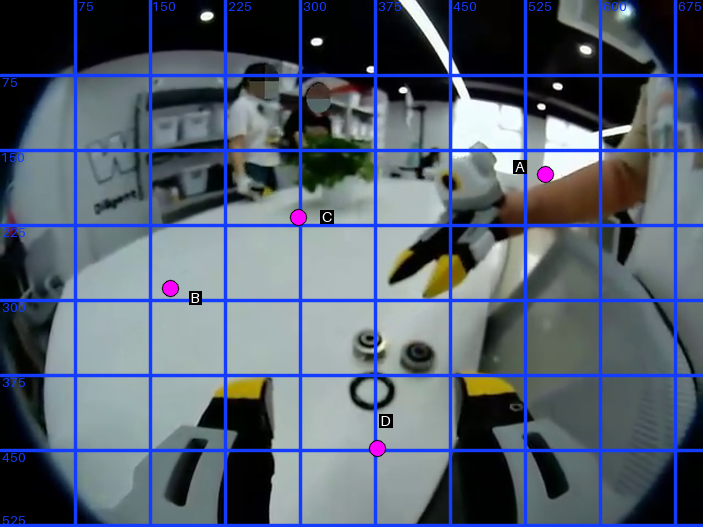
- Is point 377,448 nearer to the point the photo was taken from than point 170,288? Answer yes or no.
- yes
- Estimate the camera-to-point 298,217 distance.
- approximately 786 mm
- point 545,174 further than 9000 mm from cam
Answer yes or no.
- no
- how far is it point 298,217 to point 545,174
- approximately 5274 mm
